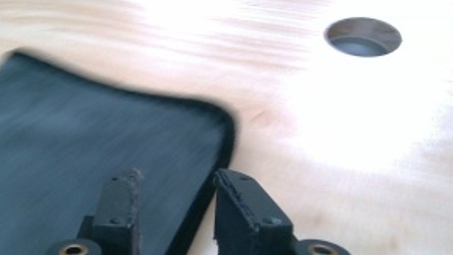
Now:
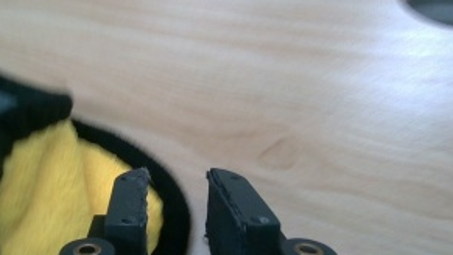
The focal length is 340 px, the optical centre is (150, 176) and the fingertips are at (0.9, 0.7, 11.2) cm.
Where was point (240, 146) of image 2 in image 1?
[238, 116]
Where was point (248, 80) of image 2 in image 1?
[240, 80]
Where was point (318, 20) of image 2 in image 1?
[279, 48]
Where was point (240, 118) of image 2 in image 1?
[237, 101]
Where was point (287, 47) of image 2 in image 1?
[262, 63]
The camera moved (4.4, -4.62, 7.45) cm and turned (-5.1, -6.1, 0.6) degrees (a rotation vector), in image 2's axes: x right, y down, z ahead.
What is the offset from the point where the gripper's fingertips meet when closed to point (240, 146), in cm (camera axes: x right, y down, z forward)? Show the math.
Same point in image 1: (238, 116)
Lens distortion: small
Without the rotation = (238, 116) rotated by (5.1, 6.1, -0.6) degrees = (279, 80)
Parallax in y = 80 − 146 = -66 px
Pixels from centre = 80 − 176 = -96 px
Depth = (focal length × move down − pixels from centre × move ahead) ÷ parallax = (340 × (-4.62) − (-96) × 7.45) ÷ (-66) = (-1570.8 − (-715.2)) ÷ (-66) = -855.6 ÷ (-66) = 13.0 cm
Right of the camera = (x − centre x) × depth ÷ focal length = (240 − 150) × 13.0 ÷ 340 = 3.4 cm
Down from the camera = (y − centre y) × depth ÷ focal length = (146 − 176) × 13.0 ÷ 340 = -1.1 cm
From the fingertips = (right, down, depth) − fingertips = (3.4, -1.1, 13.0) − (0.9, 0.7, 11.2) = (2.5, -1.8, 1.8) cm
Between the fingers? no
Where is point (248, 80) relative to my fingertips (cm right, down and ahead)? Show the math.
Same point in image 1: (240, 80)
Lens distortion: small
Without the rotation = (240, 80) rotated by (5.1, 6.1, -0.6) degrees = (282, 41)
Parallax in y = 41 − 80 = -39 px
Pixels from centre = 41 − 176 = -135 px
Depth = (focal length × move down − pixels from centre × move ahead) ÷ parallax = (340 × (-4.62) − (-135) × 7.45) ÷ (-39) = (-1570.8 − (-1005.75)) ÷ (-39) = -565.05 ÷ (-39) = 14.5 cm
Right of the camera = (x − centre x) × depth ÷ focal length = (248 − 150) × 14.5 ÷ 340 = 4.2 cm
Down from the camera = (y − centre y) × depth ÷ focal length = (80 − 176) × 14.5 ÷ 340 = -4.1 cm
From the fingertips = (right, down, depth) − fingertips = (4.2, -4.1, 14.5) − (0.9, 0.7, 11.2) = (3.3, -4.8, 3.3) cm
Between the fingers? no
